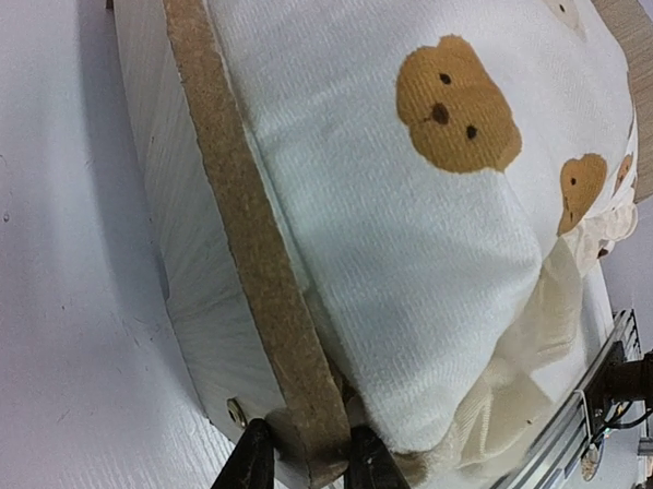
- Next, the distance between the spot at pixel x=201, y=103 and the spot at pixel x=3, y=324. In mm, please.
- About 176 mm.
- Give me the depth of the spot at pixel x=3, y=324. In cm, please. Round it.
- About 15 cm.
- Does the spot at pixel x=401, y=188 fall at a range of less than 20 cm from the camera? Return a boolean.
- True
